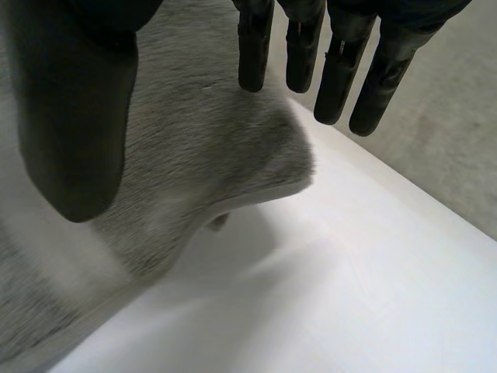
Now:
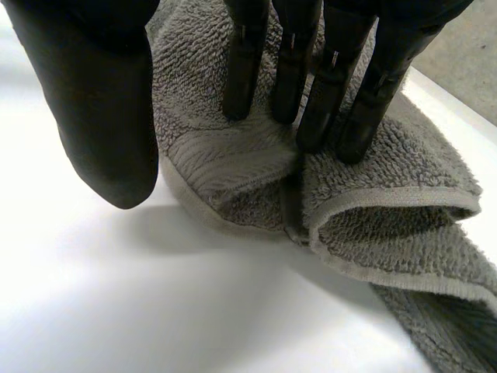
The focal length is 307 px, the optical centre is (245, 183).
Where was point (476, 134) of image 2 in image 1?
[340, 153]
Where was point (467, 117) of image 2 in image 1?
[332, 138]
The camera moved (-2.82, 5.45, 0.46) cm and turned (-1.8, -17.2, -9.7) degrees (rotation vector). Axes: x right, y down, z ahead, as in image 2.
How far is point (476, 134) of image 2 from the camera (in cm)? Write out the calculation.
In image 1: (340, 153)
Lens distortion: small
Without the rotation = (340, 153) rotated by (1.8, 17.2, 9.7) degrees = (461, 165)
Parallax in y = 165 − 134 = 31 px
Pixels from centre = 165 − 183 = -18 px
Depth = (focal length × move down − pixels from centre × move ahead) / parallax = (307 × 5.45 − (-18) × 0.46) / 31 = (1673.15 − (-8.28)) / 31 = 1681.43 / 31 = 54.2 cm
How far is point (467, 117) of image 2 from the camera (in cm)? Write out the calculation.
In image 1: (332, 138)
Lens distortion: small
Without the rotation = (332, 138) rotated by (1.8, 17.2, 9.7) degrees = (454, 147)
Parallax in y = 147 − 117 = 30 px
Pixels from centre = 147 − 183 = -36 px
Depth = (focal length × move down − pixels from centre × move ahead) / parallax = (307 × 5.45 − (-36) × 0.46) / 30 = (1673.15 − (-16.56)) / 30 = 1689.71 / 30 = 56.3 cm
